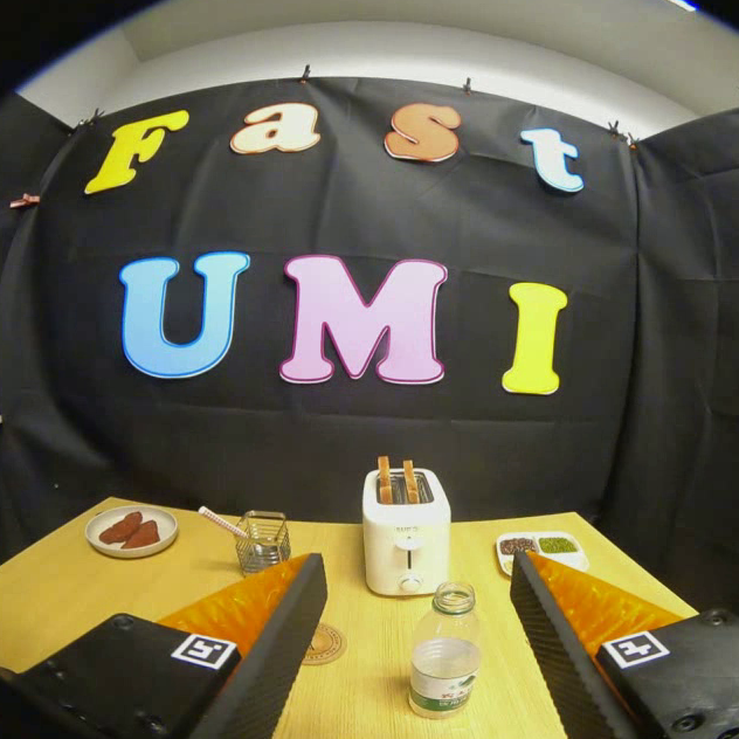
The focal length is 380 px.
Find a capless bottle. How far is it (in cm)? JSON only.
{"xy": [446, 657], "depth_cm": 21.6}
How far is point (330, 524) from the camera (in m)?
0.730
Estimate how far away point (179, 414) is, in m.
0.713
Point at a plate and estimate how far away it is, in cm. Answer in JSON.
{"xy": [132, 531], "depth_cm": 53.2}
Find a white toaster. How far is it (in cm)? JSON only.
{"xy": [406, 531], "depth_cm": 46.5}
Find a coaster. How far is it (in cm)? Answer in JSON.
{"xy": [325, 643], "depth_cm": 34.6}
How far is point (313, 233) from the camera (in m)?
0.725
